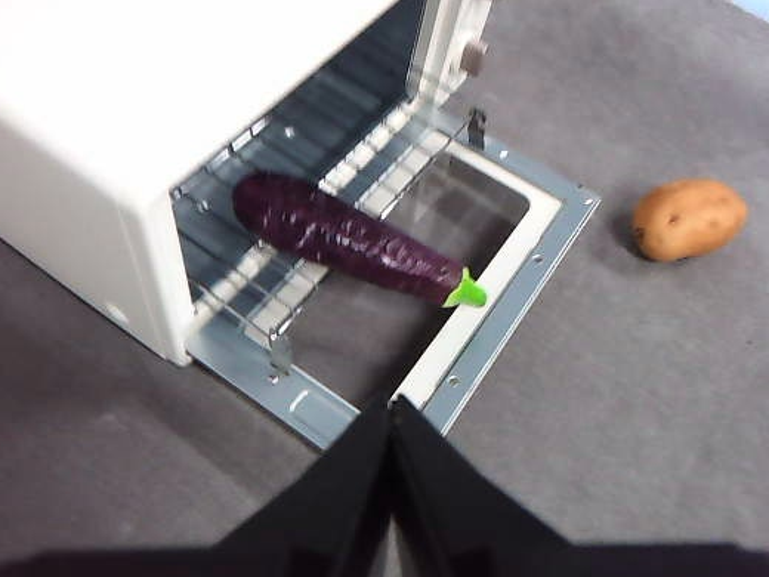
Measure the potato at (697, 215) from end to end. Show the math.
Physical span: about 9.0 cm
Edge pixels: (634, 231), (746, 203)
Span in pixels = sqrt((746 - 634)^2 + (231 - 203)^2) = 115 px
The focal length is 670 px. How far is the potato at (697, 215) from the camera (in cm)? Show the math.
Depth = focal length * physical span / span in pixels = 670 * 9.0 / 115 = 52.4 cm
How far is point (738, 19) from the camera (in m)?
0.750
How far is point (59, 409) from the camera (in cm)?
42.6
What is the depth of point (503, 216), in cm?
56.0
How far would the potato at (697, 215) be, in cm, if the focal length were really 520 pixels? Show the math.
Depth = focal length * physical span / span in pixels = 520 * 9.0 / 115 = 40.7 cm
